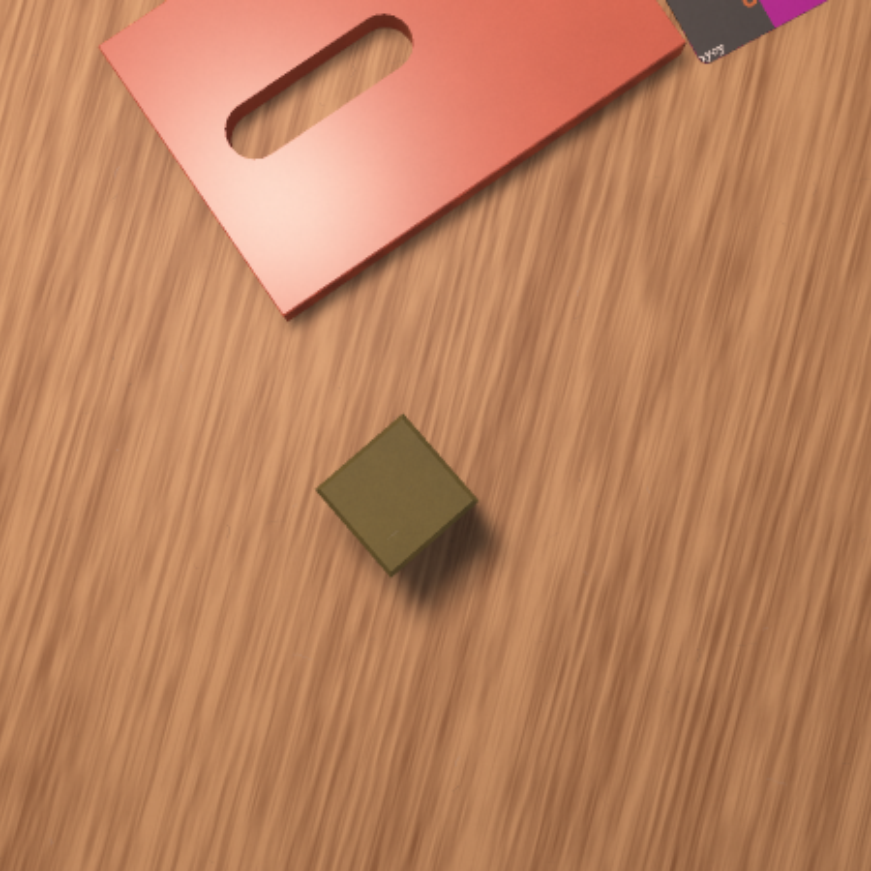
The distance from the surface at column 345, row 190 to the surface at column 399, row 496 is 102 mm.
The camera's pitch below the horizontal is 86 deg.
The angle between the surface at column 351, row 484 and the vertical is 90 deg.
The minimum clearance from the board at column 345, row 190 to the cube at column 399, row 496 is 49 mm.
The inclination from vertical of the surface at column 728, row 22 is 90 deg.
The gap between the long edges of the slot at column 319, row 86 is 19 mm.
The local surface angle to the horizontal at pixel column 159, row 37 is 0 deg.
